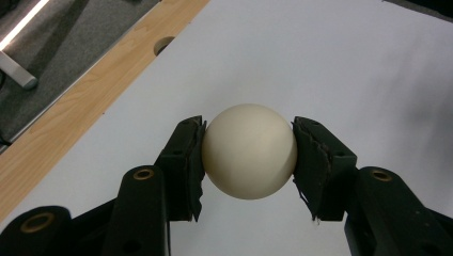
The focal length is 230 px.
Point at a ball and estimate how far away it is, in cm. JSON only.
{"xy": [249, 147], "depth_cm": 8.7}
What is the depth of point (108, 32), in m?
1.259
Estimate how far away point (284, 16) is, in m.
0.381
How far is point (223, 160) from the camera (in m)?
0.089
